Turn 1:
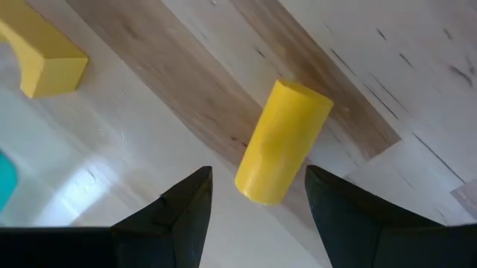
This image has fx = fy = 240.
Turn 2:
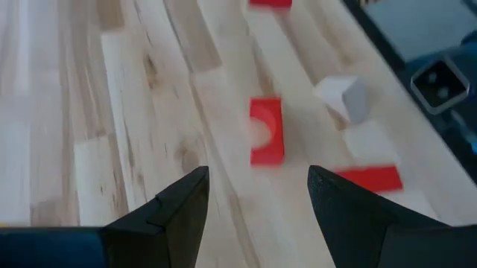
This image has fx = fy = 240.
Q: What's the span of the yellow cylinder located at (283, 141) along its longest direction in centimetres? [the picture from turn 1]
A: about 6.3cm
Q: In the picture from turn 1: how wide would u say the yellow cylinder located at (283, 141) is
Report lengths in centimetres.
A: about 2.9cm
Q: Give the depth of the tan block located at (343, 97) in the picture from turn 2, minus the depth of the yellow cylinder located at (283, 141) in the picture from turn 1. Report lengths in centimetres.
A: 12.1cm
